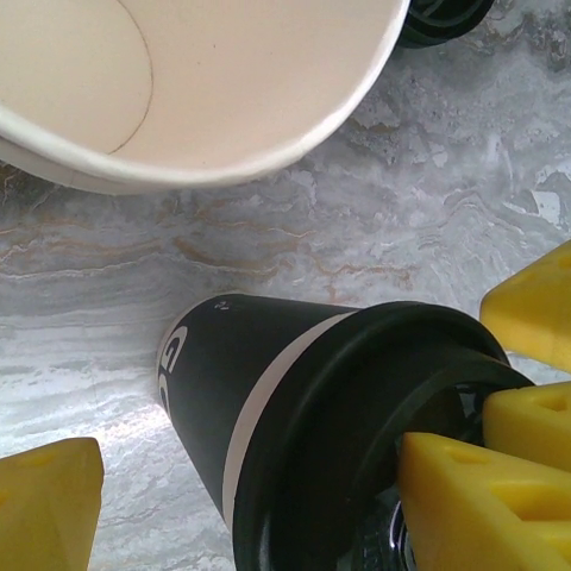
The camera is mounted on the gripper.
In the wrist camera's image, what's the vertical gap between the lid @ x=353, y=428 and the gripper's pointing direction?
In the end effector's frame, the lid @ x=353, y=428's up/down displacement from the approach line is 0.7cm up.
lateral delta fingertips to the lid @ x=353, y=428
Centering the tool tip on the lid @ x=353, y=428 calls for a sideways translation of 2.1cm to the right.
